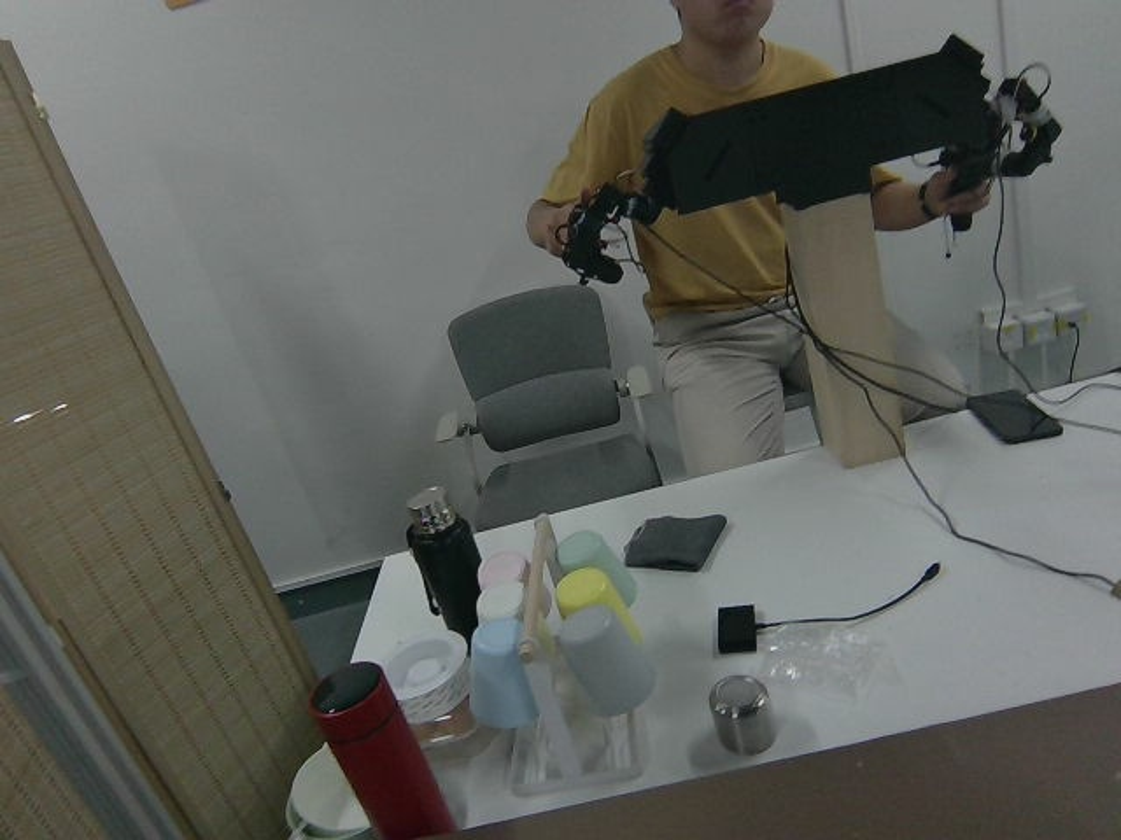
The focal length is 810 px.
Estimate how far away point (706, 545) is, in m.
1.10
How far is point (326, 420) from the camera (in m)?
2.58
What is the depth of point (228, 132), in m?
2.25
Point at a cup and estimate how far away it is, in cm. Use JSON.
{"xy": [613, 665], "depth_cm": 76.3}
